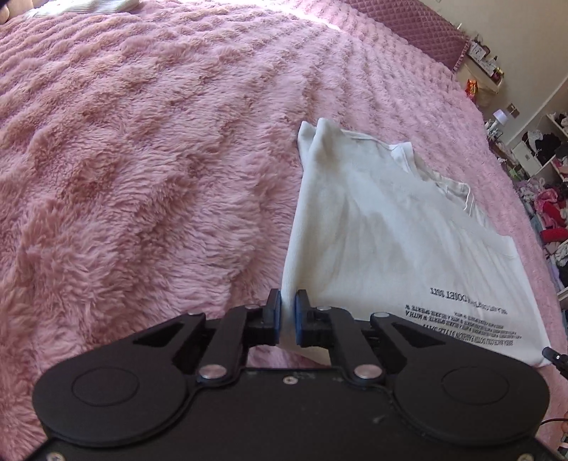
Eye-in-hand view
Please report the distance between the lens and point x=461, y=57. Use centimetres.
133.4
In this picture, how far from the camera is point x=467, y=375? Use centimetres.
5.1
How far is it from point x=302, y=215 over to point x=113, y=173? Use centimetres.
15.2
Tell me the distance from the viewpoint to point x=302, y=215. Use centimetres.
19.1
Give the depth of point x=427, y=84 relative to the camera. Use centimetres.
111.5
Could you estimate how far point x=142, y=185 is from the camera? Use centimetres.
17.5
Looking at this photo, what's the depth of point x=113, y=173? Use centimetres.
16.9
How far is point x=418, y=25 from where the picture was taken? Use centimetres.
125.5
